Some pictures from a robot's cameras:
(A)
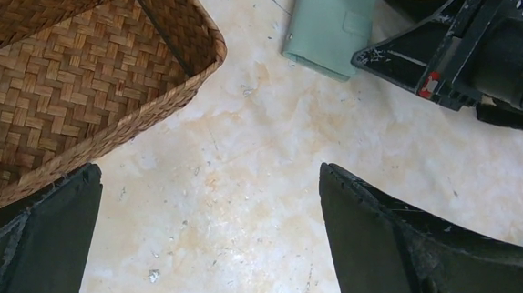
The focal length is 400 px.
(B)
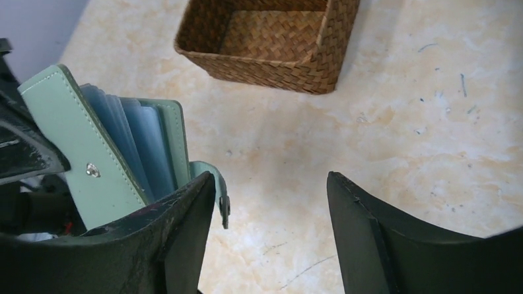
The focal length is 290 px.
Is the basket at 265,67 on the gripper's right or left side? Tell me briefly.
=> The answer is left.
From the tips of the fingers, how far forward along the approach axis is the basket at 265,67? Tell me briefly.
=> 16.8 cm from the fingertips.
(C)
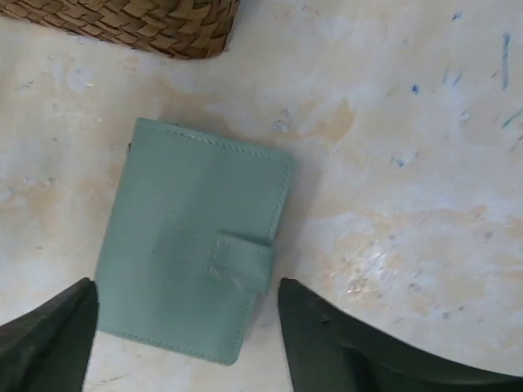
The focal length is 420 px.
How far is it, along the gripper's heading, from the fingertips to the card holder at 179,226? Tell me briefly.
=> Something like 4.6 cm.
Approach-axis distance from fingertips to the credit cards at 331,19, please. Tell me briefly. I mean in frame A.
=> Something like 24.7 cm.
